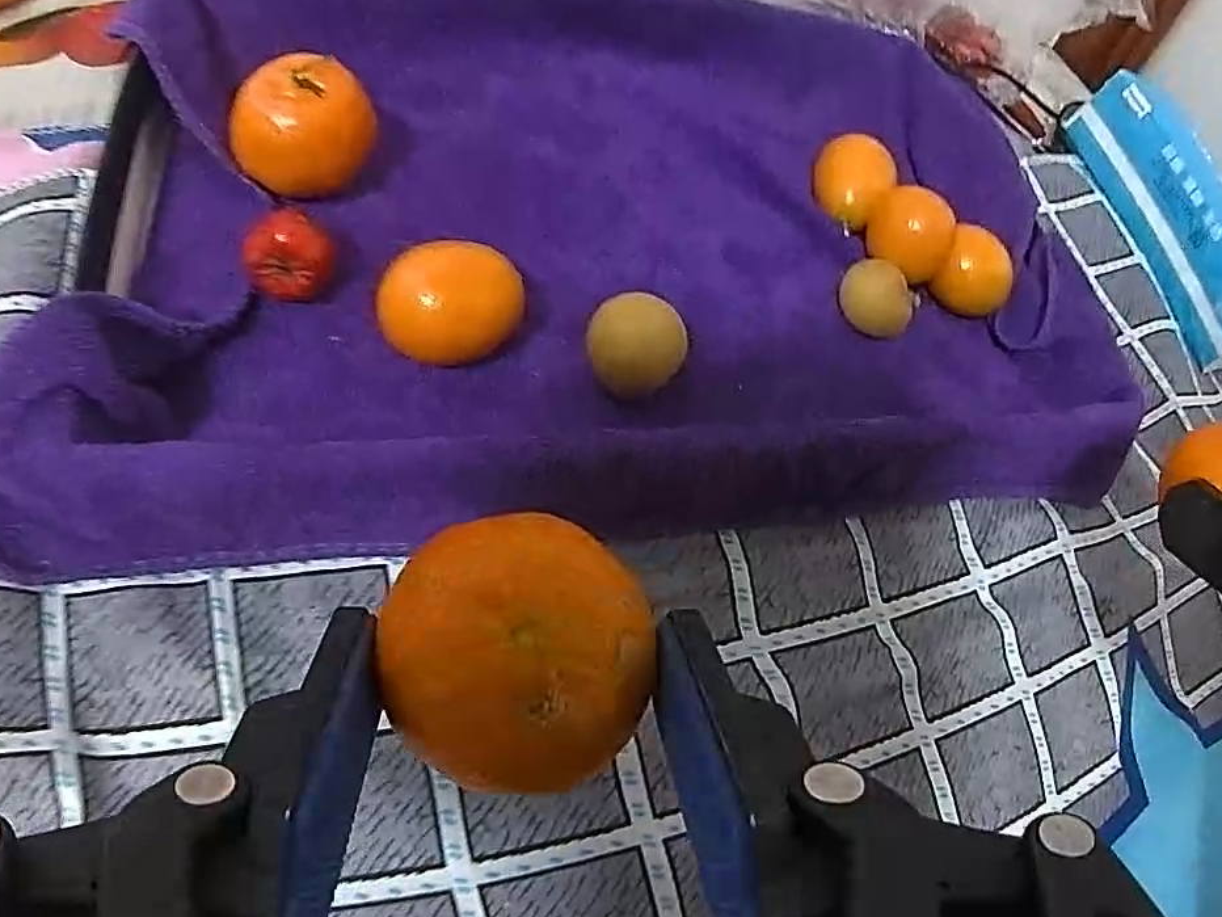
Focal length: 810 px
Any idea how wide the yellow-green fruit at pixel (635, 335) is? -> 2.6 centimeters
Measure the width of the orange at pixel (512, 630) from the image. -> 3.9 centimeters
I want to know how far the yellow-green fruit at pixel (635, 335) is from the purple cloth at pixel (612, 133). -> 10.8 centimeters
